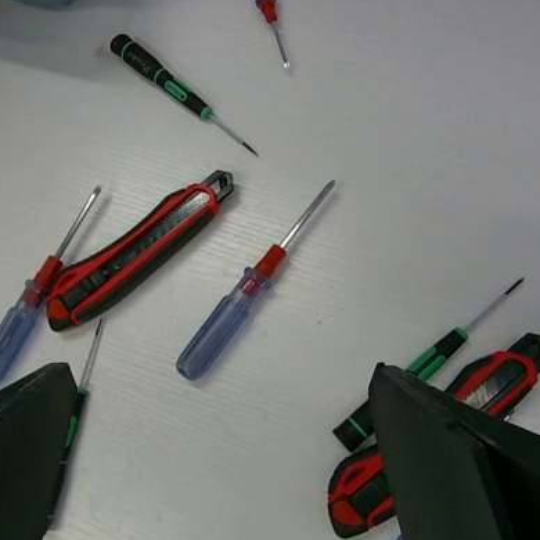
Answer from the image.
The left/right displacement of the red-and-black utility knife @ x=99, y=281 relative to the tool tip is 8.1 cm to the left.
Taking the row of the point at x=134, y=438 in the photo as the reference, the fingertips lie above it.
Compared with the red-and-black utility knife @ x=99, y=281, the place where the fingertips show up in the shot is lower.
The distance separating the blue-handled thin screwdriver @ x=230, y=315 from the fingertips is 19.5 cm.
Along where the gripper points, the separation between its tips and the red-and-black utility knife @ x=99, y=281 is 16.7 cm.
